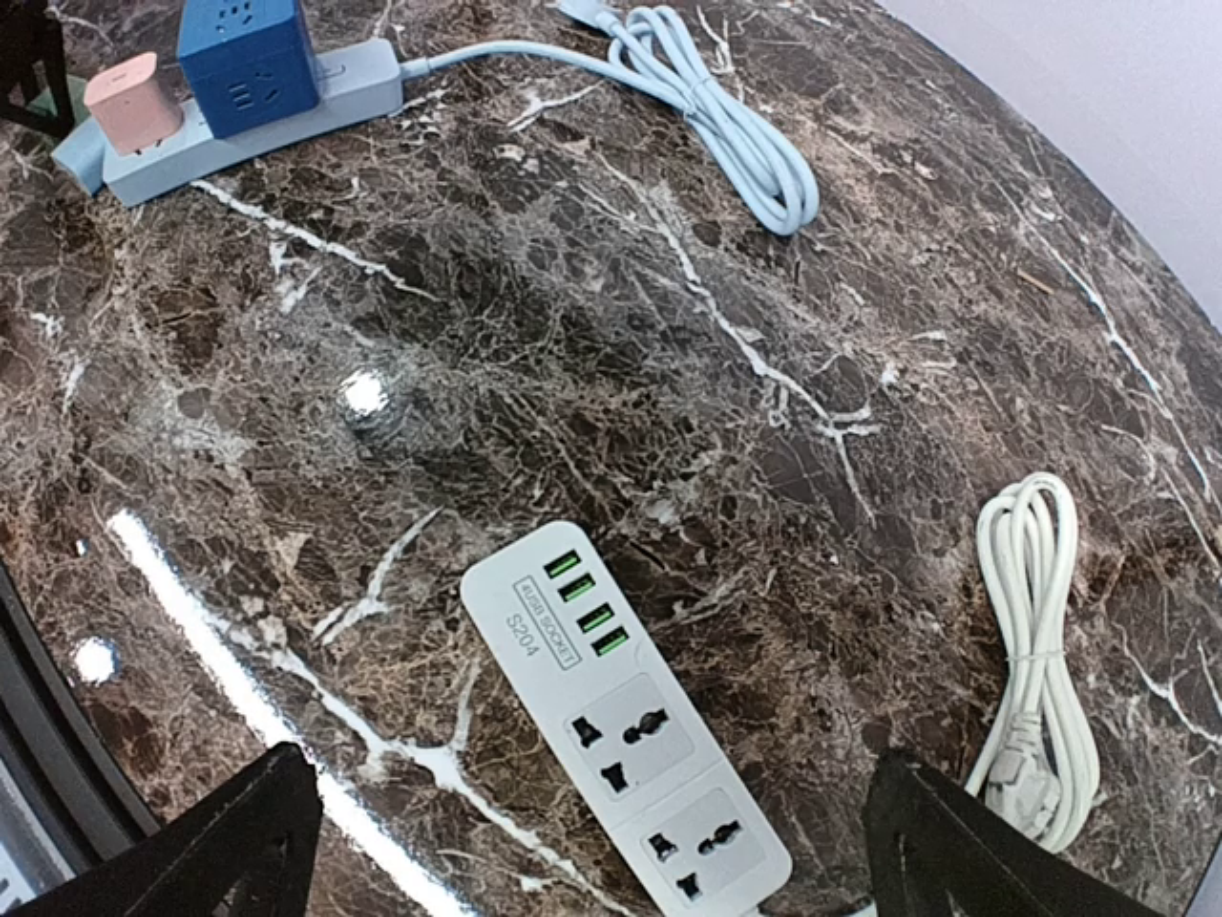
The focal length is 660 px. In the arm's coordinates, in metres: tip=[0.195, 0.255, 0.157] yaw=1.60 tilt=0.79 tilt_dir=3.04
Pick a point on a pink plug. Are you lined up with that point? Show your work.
Pink plug: pixel (134, 109)
Where the gripper would land, going straight down: (551, 734)
Error right in the image: about -0.221 m
Error up in the image: about 0.267 m
Image right, in the arm's axes = (cos(yaw), sin(yaw)) = (cos(1.60), sin(1.60)) = (-0.029, 1.000)
Image up, in the arm's axes = (-sin(yaw), cos(yaw)) = (-1.000, -0.029)
Move = error right * image right + error up * image up = -0.221 * (-0.029, 1.000) + 0.267 * (-1.000, -0.029) = (-0.261, -0.229) m
New position = tip + move = (0.195, 0.255) + (-0.261, -0.229) = (-0.066, 0.026) m
Distance to move = sqrt((-0.261)^2 + (-0.229)^2) = 0.347 m
Lined up (within 0.02 m)? 0.347 >= 0.02, so no
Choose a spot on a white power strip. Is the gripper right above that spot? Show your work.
White power strip: pixel (575, 650)
Where the gripper would land, going straight down: (551, 734)
Error right in the image: about 0.008 m
Error up in the image: about 0.029 m
Image right, in the arm's axes = (cos(yaw), sin(yaw)) = (cos(1.60), sin(1.60)) = (-0.029, 1.000)
Image up, in the arm's axes = (-sin(yaw), cos(yaw)) = (-1.000, -0.029)
Move = error right * image right + error up * image up = 0.008 * (-0.029, 1.000) + 0.029 * (-1.000, -0.029) = (-0.029, 0.007) m
New position = tip + move = (0.195, 0.255) + (-0.029, 0.007) = (0.166, 0.262) m
Distance to move = sqrt((-0.029)^2 + 0.007^2) = 0.030 m
Lined up (within 0.02 m)? 0.030 >= 0.02, so no
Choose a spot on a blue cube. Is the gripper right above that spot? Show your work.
Blue cube: pixel (243, 48)
Where the gripper would land, going straight down: (551, 734)
Error right in the image: about -0.151 m
Error up in the image: about 0.272 m
Image right, in the arm's axes = (cos(yaw), sin(yaw)) = (cos(1.60), sin(1.60)) = (-0.029, 1.000)
Image up, in the arm's axes = (-sin(yaw), cos(yaw)) = (-1.000, -0.029)
Move = error right * image right + error up * image up = -0.151 * (-0.029, 1.000) + 0.272 * (-1.000, -0.029) = (-0.268, -0.159) m
New position = tip + move = (0.195, 0.255) + (-0.268, -0.159) = (-0.073, 0.096) m
Distance to move = sqrt((-0.268)^2 + (-0.159)^2) = 0.312 m
Lined up (within 0.02 m)? 0.312 >= 0.02, so no
